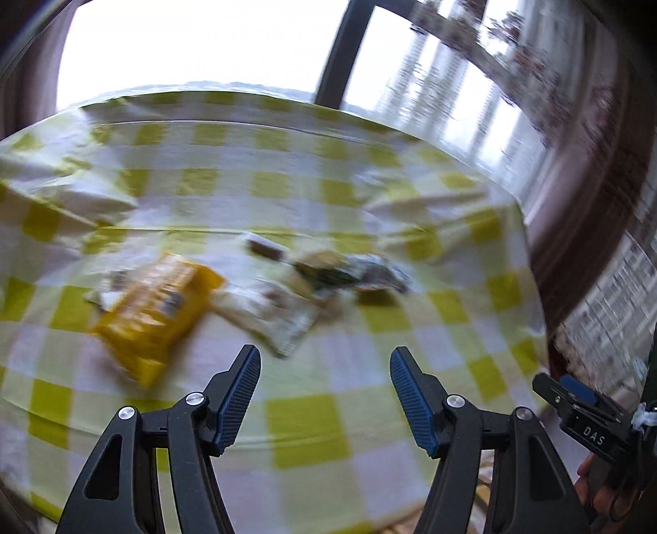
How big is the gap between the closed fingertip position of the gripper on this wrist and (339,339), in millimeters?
108

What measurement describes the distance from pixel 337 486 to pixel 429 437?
0.406ft

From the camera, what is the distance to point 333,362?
8.48 inches

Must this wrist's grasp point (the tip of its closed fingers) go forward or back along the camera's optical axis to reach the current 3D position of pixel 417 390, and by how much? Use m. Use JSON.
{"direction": "back", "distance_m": 0.050}

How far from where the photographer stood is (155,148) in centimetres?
30.7

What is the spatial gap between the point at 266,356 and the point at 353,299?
0.12m

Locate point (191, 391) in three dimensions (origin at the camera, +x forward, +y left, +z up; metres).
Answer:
(0.160, 0.100, -0.081)

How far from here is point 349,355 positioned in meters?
0.23

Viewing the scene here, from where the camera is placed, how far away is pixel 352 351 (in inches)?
9.06

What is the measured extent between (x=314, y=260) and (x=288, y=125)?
12.86 inches

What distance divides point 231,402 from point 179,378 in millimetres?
124

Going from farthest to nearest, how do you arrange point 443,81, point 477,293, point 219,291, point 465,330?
point 443,81 > point 477,293 > point 465,330 > point 219,291

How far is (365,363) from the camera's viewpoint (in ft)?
0.73

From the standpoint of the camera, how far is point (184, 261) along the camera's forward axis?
0.20 metres

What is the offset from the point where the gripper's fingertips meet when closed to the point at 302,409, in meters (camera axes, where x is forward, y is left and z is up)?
(0.047, 0.017, -0.062)

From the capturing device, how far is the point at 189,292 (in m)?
0.19

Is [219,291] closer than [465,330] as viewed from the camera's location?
Yes

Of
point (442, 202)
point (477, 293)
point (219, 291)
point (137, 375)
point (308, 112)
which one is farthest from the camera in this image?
point (308, 112)

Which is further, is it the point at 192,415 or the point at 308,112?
the point at 308,112

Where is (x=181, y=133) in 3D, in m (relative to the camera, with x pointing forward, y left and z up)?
(0.331, 0.246, 0.259)

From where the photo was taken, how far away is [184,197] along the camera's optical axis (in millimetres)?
306

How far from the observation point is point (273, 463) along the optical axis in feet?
0.46

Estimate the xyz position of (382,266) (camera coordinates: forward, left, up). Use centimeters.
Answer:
(29.2, -6.8, 2.0)

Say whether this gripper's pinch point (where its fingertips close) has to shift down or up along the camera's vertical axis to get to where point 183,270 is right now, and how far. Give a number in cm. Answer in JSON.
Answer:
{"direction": "up", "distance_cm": 4.6}

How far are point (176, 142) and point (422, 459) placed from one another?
0.53 metres

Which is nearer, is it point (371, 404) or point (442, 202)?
point (371, 404)

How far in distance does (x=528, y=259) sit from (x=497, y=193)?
127 mm
